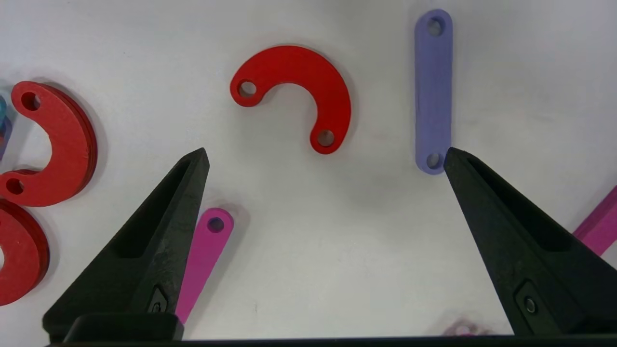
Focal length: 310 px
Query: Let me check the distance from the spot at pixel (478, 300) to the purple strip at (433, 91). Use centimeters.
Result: Somewhere around 14.2 cm.
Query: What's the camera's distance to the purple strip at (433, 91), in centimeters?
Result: About 16.7 cm from the camera.
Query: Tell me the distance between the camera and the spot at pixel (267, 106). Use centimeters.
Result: About 17.6 cm from the camera.
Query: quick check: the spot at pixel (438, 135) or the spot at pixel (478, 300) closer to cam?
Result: The spot at pixel (438, 135) is closer.
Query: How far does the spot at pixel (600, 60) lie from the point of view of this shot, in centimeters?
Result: Somewhere near 17.4 cm.
